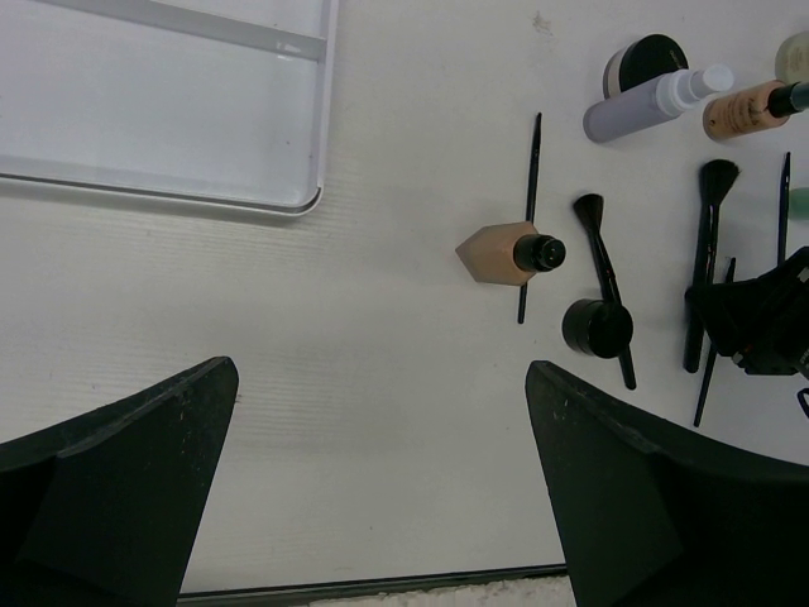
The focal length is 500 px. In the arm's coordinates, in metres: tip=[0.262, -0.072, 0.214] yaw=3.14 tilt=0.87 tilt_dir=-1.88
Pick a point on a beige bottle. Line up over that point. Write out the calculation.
Beige bottle: at (503, 253)
Spot straight below the gripper: (293, 317)
Error right in the picture: about 0.122 m
Error up in the picture: about 0.042 m
Picture right, in the arm's axes = (cos(yaw), sin(yaw)) = (cos(3.14), sin(3.14)) = (-1.000, 0.002)
Picture up, in the arm's axes = (-sin(yaw), cos(yaw)) = (-0.002, -1.000)
Move = error right * picture right + error up * picture up = 0.122 * (-1.000, 0.002) + 0.042 * (-0.002, -1.000) = (-0.122, -0.042) m
New position = tip + move = (0.262, -0.072) + (-0.122, -0.042) = (0.140, -0.114) m
Length of the move = sqrt((-0.122)^2 + (-0.042)^2) = 0.129 m
Lined up to begin with (within 0.02 m)? 0.129 >= 0.02, so no
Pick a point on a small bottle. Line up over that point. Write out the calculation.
Small bottle: at (664, 98)
Spot straight below the gripper: (293, 317)
Error right in the picture: about 0.230 m
Error up in the picture: about 0.145 m
Picture right, in the arm's axes = (cos(yaw), sin(yaw)) = (cos(3.14), sin(3.14)) = (-1.000, 0.002)
Picture up, in the arm's axes = (-sin(yaw), cos(yaw)) = (-0.002, -1.000)
Move = error right * picture right + error up * picture up = 0.230 * (-1.000, 0.002) + 0.145 * (-0.002, -1.000) = (-0.230, -0.145) m
New position = tip + move = (0.262, -0.072) + (-0.230, -0.145) = (0.032, -0.217) m
Length of the move = sqrt((-0.230)^2 + (-0.145)^2) = 0.272 m
Lined up to begin with (within 0.02 m)? 0.272 >= 0.02, so no
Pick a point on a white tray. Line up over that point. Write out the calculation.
White tray: at (192, 101)
Spot straight below the gripper: (293, 317)
Error right in the picture: about -0.060 m
Error up in the picture: about 0.135 m
Picture right, in the arm's axes = (cos(yaw), sin(yaw)) = (cos(3.14), sin(3.14)) = (-1.000, 0.002)
Picture up, in the arm's axes = (-sin(yaw), cos(yaw)) = (-0.002, -1.000)
Move = error right * picture right + error up * picture up = -0.060 * (-1.000, 0.002) + 0.135 * (-0.002, -1.000) = (0.060, -0.135) m
New position = tip + move = (0.262, -0.072) + (0.060, -0.135) = (0.322, -0.207) m
Length of the move = sqrt(0.060^2 + (-0.135)^2) = 0.148 m
Lined up to begin with (within 0.02 m)? 0.148 >= 0.02, so no
